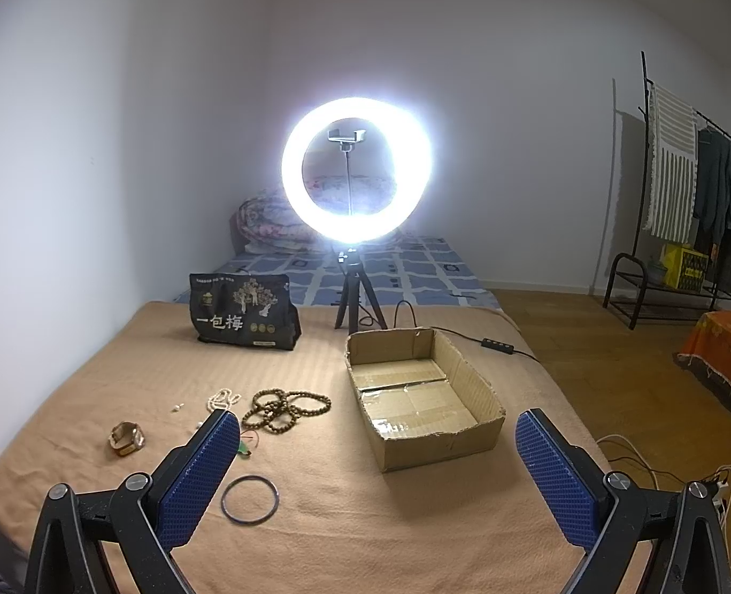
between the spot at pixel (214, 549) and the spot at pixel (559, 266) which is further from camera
spot at pixel (559, 266)
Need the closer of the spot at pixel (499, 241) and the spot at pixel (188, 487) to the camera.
spot at pixel (188, 487)
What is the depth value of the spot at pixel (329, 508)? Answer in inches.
12.1
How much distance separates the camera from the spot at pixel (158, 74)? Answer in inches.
25.9
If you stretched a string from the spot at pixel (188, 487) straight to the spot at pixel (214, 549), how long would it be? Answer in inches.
11.5
